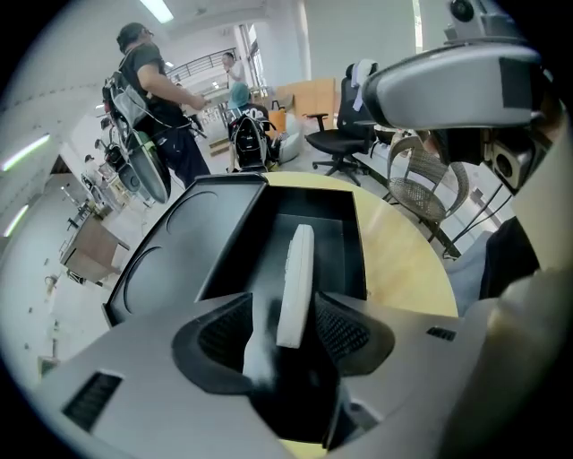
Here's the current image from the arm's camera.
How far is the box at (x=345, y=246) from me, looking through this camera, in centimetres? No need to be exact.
Roughly 17 centimetres
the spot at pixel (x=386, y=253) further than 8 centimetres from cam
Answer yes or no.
Yes
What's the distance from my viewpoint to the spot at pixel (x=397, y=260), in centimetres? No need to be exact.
Roughly 16 centimetres
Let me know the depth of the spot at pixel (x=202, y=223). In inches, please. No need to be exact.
Roughly 6 inches
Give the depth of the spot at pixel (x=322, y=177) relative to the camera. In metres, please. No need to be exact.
Roughly 0.28 metres
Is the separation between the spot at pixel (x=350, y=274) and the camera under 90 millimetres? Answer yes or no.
No
